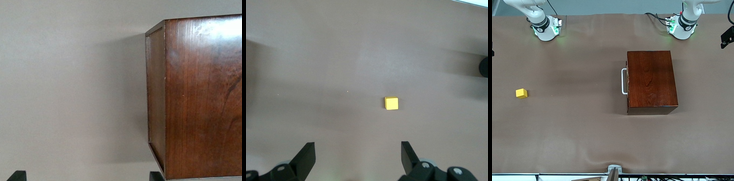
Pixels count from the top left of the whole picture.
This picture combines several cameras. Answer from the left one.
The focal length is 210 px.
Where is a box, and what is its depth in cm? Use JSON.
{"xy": [217, 96], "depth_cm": 42.4}
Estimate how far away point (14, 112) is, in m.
0.665
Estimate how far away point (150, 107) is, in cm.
60.4
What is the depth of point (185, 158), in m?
0.454
